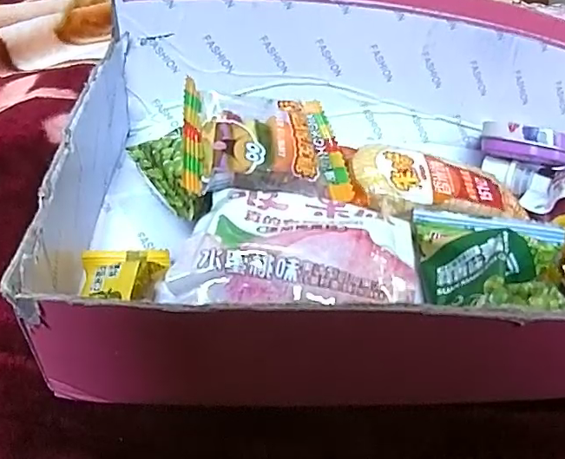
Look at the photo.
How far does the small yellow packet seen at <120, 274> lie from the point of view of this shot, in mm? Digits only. 165
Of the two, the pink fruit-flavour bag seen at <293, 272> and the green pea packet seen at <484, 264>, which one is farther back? green pea packet
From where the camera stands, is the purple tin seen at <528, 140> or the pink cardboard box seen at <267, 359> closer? pink cardboard box
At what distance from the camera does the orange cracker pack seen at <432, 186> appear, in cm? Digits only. 20.8
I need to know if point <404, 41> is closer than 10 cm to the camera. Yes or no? No.
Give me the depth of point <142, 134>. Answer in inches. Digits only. 10.6
